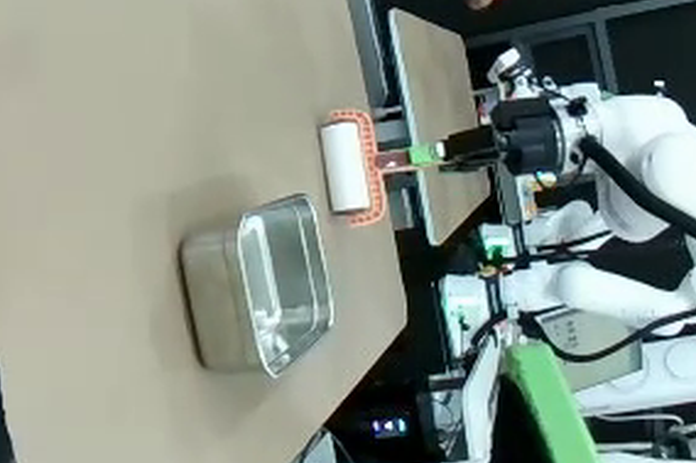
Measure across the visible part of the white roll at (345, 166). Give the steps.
True size ~ 10.5 cm
Edges: (339, 122), (353, 212)
Apparent size = sqrt((353 - 339)**2 + (212 - 122)**2) = 91 px
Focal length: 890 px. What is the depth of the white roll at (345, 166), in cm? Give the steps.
Depth = focal length * true size / apparent size = 890 * 10.5 / 91 = 102.7 cm
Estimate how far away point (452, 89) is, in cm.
263.4
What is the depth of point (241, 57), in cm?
85.2
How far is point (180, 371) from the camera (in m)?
0.623
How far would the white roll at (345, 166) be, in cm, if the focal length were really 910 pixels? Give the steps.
Depth = focal length * true size / apparent size = 910 * 10.5 / 91 = 105.0 cm
